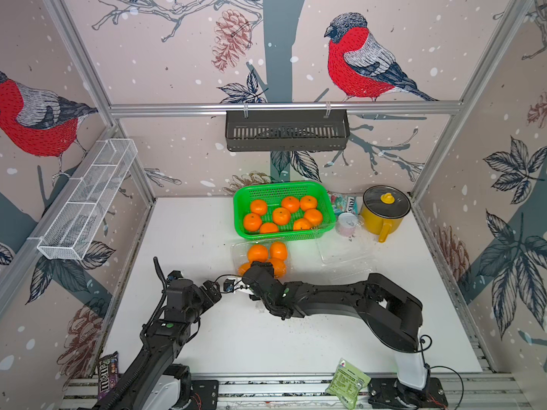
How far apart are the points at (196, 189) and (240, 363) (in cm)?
75.2
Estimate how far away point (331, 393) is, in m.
0.750
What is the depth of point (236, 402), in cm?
73.8
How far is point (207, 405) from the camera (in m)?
0.731
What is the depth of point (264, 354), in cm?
81.8
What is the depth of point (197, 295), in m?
0.696
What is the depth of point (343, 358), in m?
0.809
